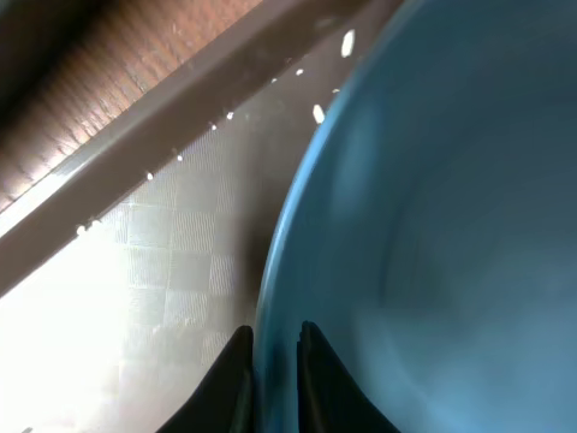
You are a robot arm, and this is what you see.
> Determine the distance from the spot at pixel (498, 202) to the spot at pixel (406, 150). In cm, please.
Approximately 3.3 cm.
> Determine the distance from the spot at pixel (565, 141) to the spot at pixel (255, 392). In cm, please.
Approximately 11.1 cm.
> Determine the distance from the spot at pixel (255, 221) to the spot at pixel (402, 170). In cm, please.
Approximately 4.5 cm.
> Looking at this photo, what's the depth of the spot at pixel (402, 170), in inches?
Approximately 4.3 in.
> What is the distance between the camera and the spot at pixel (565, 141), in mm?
Approximately 117 mm.
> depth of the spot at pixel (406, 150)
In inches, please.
Approximately 4.3 in.
